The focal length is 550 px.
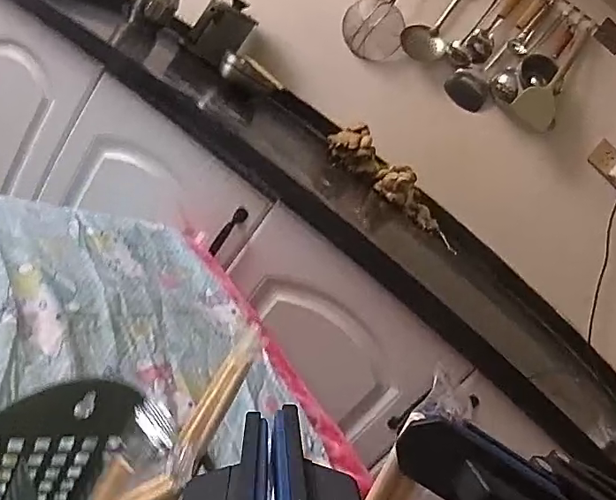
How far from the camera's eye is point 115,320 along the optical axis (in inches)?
21.37

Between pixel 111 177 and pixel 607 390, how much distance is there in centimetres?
119.6

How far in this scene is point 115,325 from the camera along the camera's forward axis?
0.535m

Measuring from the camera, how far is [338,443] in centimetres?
62.4

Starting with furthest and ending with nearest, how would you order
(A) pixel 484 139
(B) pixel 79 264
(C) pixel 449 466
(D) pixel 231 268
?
(A) pixel 484 139
(D) pixel 231 268
(B) pixel 79 264
(C) pixel 449 466

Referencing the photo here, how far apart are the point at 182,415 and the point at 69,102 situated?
0.662 m

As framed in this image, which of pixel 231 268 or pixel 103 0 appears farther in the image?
pixel 103 0

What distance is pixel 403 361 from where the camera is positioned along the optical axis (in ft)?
2.616

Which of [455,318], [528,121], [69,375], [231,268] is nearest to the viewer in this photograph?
[69,375]

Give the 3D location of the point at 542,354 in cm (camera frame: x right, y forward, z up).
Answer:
(45.8, 97.8, -19.3)

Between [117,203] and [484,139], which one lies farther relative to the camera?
[484,139]

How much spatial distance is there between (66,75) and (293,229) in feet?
1.666

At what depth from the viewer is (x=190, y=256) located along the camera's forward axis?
757 millimetres

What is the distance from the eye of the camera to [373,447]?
0.833 m

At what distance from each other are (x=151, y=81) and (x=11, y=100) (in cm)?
35.2

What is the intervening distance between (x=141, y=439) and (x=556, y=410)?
2.093ft

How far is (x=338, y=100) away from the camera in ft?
4.296

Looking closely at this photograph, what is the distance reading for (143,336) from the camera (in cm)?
55.6

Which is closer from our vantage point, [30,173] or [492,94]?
[30,173]

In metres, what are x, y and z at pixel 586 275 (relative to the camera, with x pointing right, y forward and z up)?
(0.680, 1.206, -0.047)

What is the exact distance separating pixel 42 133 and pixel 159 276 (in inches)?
18.56

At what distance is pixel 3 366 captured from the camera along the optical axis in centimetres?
39.4

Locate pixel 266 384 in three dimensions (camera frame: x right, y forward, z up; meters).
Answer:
(-0.047, 0.617, -0.155)
